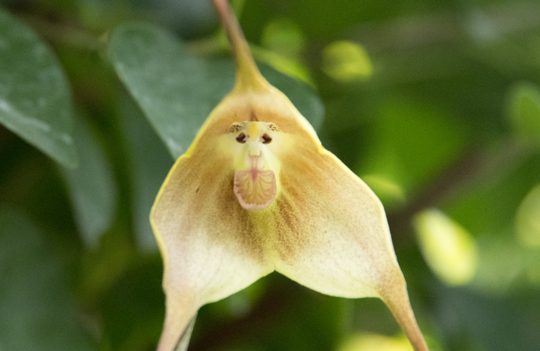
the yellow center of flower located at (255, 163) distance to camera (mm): 124
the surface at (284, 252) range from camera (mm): 116
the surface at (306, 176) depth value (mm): 116
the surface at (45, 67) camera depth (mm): 138
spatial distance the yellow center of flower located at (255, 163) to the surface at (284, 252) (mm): 16
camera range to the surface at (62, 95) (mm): 133
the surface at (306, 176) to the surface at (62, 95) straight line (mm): 48
